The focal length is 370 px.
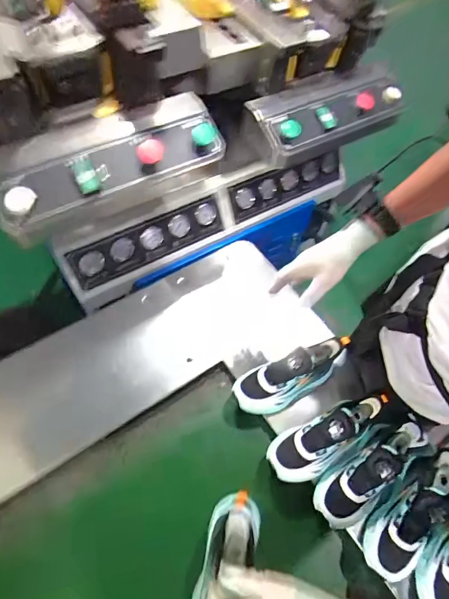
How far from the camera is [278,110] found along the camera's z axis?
0.860 metres

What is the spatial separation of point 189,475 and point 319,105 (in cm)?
86.9

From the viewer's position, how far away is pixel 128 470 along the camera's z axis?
668 mm

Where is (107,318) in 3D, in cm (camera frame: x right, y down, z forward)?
(-25.5, 4.1, 79.8)

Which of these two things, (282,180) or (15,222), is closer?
(15,222)

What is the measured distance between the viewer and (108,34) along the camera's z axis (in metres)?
0.630

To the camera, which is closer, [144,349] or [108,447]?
[108,447]

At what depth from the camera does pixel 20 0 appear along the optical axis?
0.683 m

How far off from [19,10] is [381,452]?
3.400ft

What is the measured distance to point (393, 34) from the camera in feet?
2.930

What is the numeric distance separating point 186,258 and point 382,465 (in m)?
0.689

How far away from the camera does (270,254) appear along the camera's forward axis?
128.6 cm

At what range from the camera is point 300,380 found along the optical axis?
68.3 centimetres

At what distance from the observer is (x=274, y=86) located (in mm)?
905

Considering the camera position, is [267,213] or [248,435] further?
[267,213]

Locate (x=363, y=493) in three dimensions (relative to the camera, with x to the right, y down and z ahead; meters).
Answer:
(0.228, 0.318, 0.599)

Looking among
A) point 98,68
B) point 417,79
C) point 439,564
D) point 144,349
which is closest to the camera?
point 439,564

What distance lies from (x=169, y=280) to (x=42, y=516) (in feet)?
1.623

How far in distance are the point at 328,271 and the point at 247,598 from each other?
0.430 m

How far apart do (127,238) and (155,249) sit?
0.267ft

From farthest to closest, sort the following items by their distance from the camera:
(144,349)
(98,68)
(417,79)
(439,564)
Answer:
(417,79)
(144,349)
(98,68)
(439,564)

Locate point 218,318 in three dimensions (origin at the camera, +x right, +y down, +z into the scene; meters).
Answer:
(-0.014, 0.045, 0.845)

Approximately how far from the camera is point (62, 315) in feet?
4.933
